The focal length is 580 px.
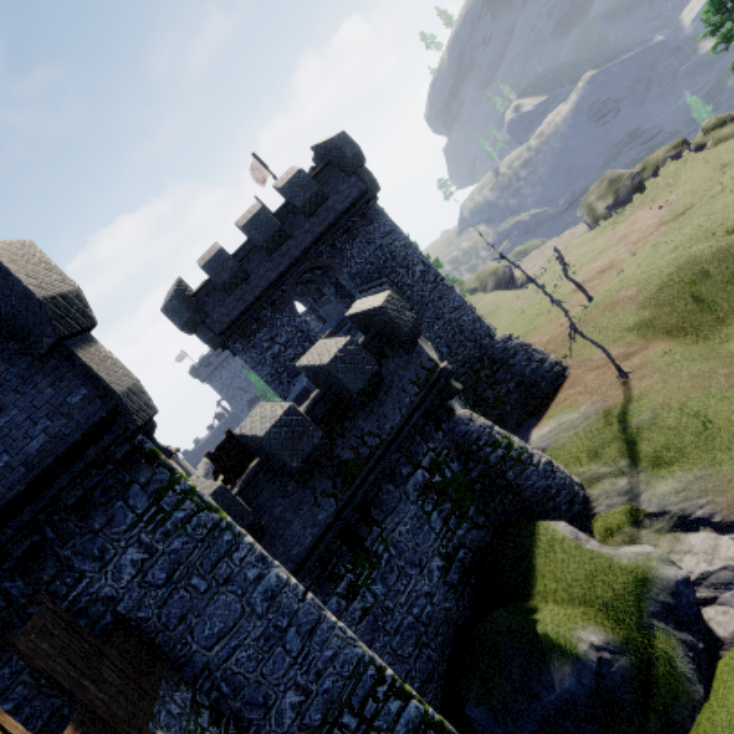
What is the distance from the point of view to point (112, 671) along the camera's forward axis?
7.51 metres

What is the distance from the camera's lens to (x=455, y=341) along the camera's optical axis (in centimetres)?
2908

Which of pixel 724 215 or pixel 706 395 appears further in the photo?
pixel 724 215

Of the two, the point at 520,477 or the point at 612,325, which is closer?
the point at 520,477

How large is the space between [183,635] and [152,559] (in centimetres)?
132

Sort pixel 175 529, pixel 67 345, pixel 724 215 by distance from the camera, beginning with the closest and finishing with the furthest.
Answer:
pixel 67 345, pixel 175 529, pixel 724 215

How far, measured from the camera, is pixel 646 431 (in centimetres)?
2072

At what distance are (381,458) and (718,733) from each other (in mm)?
9830

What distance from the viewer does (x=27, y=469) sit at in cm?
813

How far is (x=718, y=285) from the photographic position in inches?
1061

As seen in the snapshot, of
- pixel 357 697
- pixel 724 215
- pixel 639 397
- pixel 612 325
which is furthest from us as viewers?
pixel 724 215

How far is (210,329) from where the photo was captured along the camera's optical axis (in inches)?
1036

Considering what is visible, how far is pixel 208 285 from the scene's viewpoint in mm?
26300

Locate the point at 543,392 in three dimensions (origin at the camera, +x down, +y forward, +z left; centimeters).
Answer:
(127, 2836, -827)

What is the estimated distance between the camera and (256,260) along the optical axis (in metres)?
26.6

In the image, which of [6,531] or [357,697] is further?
[357,697]

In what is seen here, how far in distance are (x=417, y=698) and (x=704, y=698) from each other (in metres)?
6.82

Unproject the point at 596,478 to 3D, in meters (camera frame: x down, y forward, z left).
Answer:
(3.91, 20.57, -7.79)

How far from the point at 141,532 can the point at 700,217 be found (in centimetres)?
3903

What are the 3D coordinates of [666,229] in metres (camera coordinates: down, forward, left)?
(-10.02, 45.49, -21.90)

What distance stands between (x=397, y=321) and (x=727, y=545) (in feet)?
35.4

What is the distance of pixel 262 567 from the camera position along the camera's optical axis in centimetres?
999

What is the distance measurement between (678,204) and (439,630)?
42.4 meters
